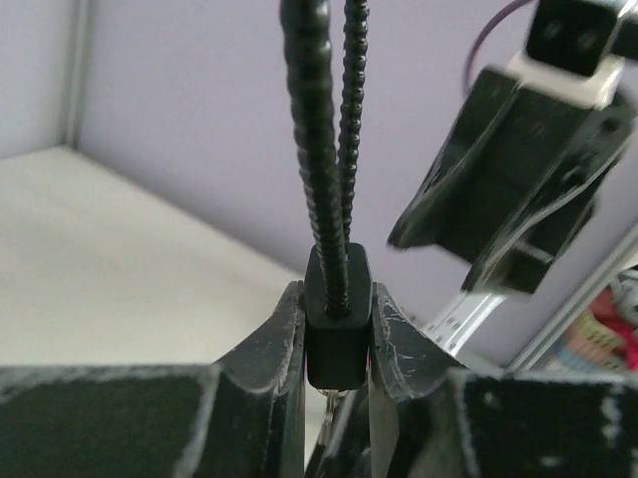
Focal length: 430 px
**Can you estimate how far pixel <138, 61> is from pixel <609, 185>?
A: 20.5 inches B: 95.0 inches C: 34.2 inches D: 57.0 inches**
C

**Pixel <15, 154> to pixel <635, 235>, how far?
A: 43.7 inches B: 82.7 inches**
A

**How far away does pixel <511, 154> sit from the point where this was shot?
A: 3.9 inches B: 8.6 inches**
B

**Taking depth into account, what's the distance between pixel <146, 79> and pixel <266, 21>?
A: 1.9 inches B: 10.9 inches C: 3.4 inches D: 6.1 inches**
B

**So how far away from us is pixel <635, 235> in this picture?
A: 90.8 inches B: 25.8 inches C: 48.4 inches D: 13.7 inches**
B

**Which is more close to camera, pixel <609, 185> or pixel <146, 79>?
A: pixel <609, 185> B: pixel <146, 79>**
A

